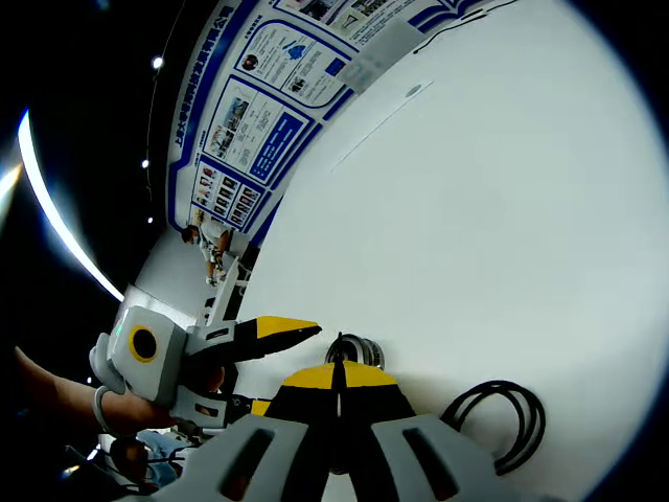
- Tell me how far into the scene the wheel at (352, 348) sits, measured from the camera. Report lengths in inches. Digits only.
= 5
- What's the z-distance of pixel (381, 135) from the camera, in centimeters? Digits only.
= 32
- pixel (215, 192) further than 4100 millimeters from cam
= nope
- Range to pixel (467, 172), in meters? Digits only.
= 0.14
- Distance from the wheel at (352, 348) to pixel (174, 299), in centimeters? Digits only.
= 471
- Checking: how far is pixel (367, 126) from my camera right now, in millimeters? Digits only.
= 416
